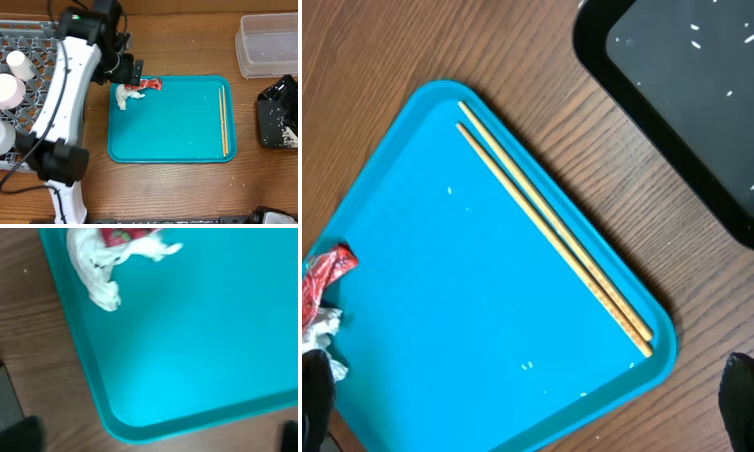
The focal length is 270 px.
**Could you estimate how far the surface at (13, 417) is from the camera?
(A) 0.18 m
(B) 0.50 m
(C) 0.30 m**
C

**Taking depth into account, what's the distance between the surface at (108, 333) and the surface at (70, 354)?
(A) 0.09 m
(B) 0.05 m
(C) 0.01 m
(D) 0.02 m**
B

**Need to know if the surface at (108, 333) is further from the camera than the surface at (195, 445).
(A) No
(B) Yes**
A

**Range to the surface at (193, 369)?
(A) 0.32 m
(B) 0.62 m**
A

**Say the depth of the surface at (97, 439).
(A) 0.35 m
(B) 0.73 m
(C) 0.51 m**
A

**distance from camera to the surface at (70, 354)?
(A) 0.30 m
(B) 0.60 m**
A

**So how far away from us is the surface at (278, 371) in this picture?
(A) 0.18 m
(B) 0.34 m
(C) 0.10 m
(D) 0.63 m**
B

